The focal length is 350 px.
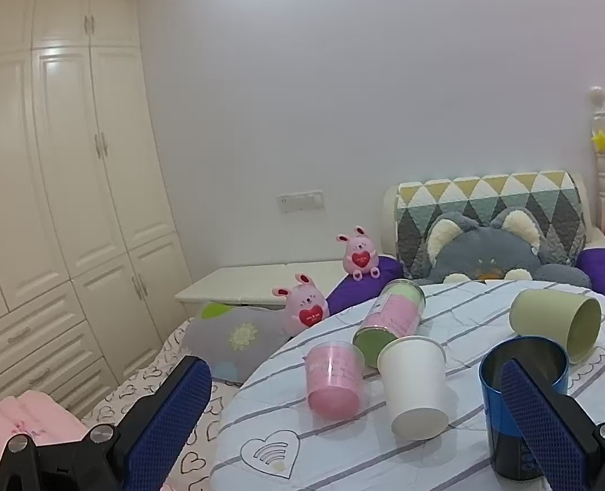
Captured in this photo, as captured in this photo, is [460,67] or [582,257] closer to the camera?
[582,257]

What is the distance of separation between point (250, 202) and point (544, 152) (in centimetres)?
138.3

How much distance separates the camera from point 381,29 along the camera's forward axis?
3.877 ft

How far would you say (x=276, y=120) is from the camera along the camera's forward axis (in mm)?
1560

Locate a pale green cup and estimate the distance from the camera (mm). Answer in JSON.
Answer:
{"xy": [560, 324], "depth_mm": 289}

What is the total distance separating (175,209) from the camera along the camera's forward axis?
6.937 ft

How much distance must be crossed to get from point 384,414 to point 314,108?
1.360m

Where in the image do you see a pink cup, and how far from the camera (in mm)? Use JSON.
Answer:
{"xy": [333, 378], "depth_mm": 339}

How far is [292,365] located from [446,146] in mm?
1091

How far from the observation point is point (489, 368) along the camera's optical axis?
0.714 ft

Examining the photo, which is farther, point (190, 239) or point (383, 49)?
point (190, 239)

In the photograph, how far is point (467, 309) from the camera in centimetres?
48.1

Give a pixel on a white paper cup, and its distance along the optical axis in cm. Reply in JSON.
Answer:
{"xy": [416, 386], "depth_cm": 28.5}

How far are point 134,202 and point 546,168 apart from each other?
2096 millimetres

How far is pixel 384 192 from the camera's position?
1414 millimetres

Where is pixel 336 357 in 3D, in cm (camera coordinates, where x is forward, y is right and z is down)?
(36.6, 3.4, 12.2)

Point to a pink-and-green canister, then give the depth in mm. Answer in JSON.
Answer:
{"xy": [390, 318], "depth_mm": 407}

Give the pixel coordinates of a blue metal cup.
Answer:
[503,415]

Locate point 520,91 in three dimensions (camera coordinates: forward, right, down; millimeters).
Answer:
(999, 763, -576)

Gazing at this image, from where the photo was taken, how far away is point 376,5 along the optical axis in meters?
1.152

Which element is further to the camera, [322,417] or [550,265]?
[550,265]

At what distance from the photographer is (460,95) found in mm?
1123
